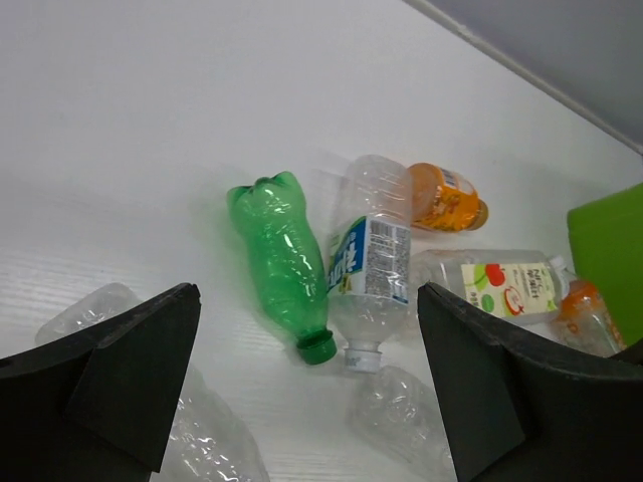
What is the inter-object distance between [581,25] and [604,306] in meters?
0.43

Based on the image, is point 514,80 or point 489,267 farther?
point 514,80

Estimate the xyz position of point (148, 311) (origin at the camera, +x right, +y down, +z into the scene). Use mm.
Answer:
(-50, 18, 110)

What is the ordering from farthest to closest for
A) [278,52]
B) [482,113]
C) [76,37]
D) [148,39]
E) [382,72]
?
[482,113], [382,72], [278,52], [148,39], [76,37]

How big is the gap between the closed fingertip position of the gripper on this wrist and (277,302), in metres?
0.17

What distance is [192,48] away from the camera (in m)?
0.36

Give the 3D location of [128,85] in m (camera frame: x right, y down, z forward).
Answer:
(-0.164, -0.135, 0.326)

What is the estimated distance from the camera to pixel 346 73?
44.9cm

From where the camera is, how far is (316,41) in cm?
44.0

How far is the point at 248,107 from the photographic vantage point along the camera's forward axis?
37.6 centimetres

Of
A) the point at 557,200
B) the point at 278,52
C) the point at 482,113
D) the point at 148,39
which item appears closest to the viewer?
the point at 148,39

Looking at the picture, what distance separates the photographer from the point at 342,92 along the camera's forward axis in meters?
0.44

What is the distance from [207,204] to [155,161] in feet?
0.18

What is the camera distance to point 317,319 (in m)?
0.32

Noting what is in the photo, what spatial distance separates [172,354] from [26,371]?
0.187 ft

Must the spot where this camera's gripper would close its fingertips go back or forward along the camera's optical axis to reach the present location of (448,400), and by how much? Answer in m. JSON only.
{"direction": "back", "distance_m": 0.033}

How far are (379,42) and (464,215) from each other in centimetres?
24.7

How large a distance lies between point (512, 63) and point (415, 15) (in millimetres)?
212

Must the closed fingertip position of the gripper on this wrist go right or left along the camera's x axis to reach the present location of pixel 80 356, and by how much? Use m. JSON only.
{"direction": "left", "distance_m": 0.043}

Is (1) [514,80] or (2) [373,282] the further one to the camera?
(1) [514,80]

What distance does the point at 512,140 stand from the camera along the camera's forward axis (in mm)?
580

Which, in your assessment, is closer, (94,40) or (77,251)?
(77,251)

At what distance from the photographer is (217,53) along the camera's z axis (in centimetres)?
37.4

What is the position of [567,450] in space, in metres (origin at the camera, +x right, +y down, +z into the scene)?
(0.040, 0.033, 0.063)

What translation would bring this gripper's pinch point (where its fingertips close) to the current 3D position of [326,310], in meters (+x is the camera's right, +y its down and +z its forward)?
(0.007, 0.037, 0.176)

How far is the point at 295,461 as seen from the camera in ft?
1.04

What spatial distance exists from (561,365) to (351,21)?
1.649 ft
